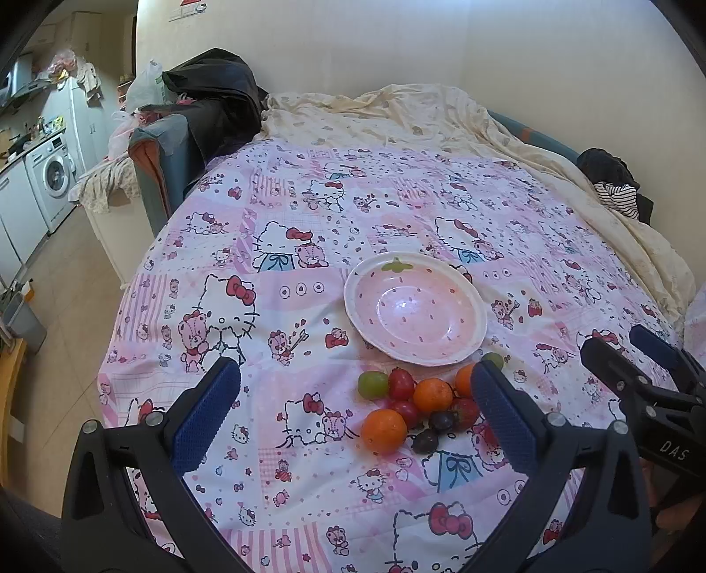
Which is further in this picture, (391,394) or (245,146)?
(245,146)

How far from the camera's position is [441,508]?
165mm

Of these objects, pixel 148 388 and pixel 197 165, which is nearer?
pixel 148 388

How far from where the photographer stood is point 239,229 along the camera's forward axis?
39.9 centimetres

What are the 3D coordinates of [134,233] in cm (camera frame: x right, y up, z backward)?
(-67.2, 15.0, -61.7)

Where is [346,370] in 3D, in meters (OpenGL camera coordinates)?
(-0.009, -0.094, -0.282)

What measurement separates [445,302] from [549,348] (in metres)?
0.176

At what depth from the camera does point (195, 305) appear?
0.964 ft

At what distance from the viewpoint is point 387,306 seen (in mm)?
369

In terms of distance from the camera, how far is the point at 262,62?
42.19 inches

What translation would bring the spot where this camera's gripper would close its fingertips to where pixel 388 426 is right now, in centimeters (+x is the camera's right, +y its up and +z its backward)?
(2.9, -9.0, -8.2)

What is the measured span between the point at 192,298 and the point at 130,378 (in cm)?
13.2

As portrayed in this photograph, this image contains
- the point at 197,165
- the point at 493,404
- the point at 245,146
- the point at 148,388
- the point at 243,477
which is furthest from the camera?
the point at 245,146

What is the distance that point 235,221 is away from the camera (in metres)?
0.410

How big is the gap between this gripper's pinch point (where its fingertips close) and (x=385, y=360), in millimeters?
183

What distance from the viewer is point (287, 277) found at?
1.169 ft

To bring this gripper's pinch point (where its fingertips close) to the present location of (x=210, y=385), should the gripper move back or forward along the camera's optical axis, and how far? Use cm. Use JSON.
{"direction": "back", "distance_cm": 4.8}

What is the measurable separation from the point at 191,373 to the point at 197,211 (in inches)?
10.72

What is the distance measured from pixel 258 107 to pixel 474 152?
99.0 centimetres

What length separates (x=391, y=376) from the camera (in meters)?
0.274

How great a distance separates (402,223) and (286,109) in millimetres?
1134

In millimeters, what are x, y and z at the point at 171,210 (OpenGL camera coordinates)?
(-364, 144, -438)

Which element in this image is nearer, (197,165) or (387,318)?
(387,318)

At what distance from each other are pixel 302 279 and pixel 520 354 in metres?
0.308

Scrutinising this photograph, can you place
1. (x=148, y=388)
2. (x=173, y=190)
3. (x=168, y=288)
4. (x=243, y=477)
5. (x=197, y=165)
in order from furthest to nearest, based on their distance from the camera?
(x=197, y=165) → (x=173, y=190) → (x=168, y=288) → (x=148, y=388) → (x=243, y=477)

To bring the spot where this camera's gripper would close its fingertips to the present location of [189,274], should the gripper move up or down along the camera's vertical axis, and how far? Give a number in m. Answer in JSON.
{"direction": "up", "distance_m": 0.046}

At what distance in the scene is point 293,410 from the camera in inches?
9.10
